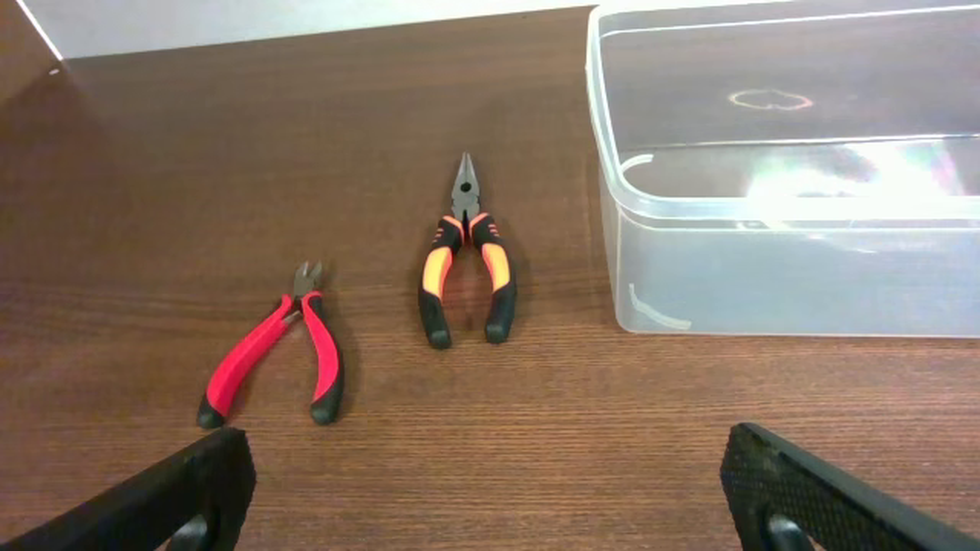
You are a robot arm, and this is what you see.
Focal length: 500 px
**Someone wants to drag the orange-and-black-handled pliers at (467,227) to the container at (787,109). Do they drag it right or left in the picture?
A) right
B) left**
A

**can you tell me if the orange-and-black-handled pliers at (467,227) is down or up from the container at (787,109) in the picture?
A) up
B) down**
B

